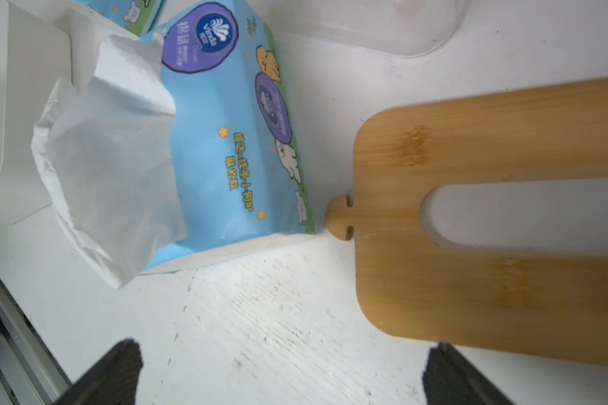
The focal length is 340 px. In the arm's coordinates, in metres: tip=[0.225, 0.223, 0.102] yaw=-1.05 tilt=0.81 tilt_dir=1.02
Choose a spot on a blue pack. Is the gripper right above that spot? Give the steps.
Blue pack: pixel (241, 186)
Spot straight below the gripper: (357, 310)
Gap right in the image ~ -0.035 m
Gap up in the image ~ 0.054 m
Image right, in the arm's axes = (cos(yaw), sin(yaw)) = (cos(-1.05), sin(-1.05)) = (0.498, -0.867)
Image up, in the arm's axes = (-sin(yaw), cos(yaw)) = (0.867, 0.498)
Move = gap right * image right + gap up * image up = -0.035 * (0.498, -0.867) + 0.054 * (0.867, 0.498) = (0.029, 0.057) m
Target = tip + move = (0.225, 0.223) + (0.029, 0.057) = (0.254, 0.280) m
Distance to move = sqrt(0.029**2 + 0.057**2) = 0.064 m
Lined up (within 0.02 m)? 0.064 >= 0.02, so no
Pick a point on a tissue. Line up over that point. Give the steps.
Tissue: pixel (100, 134)
Spot straight below the gripper: (357, 310)
Gap right in the image ~ -0.094 m
Gap up in the image ~ 0.077 m
Image right, in the arm's axes = (cos(yaw), sin(yaw)) = (cos(-1.05), sin(-1.05)) = (0.498, -0.867)
Image up, in the arm's axes = (-sin(yaw), cos(yaw)) = (0.867, 0.498)
Move = gap right * image right + gap up * image up = -0.094 * (0.498, -0.867) + 0.077 * (0.867, 0.498) = (0.020, 0.120) m
Target = tip + move = (0.225, 0.223) + (0.020, 0.120) = (0.245, 0.343) m
Distance to move = sqrt(0.020**2 + 0.120**2) = 0.122 m
Lined up already (within 0.02 m)? 0.122 >= 0.02, so no
